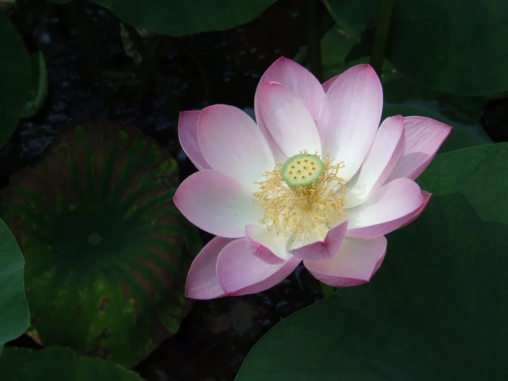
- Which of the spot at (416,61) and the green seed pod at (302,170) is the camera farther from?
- The spot at (416,61).
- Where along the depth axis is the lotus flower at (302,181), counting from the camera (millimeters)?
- Approximately 597 millimeters.
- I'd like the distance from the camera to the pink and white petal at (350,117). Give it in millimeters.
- Approximately 608 millimeters.
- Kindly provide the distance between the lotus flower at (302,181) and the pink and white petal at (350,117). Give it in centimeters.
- Approximately 6.3 centimeters.
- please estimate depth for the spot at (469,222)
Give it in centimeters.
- Approximately 59.6 centimeters.
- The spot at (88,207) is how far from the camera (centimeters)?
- Approximately 82.8 centimeters.
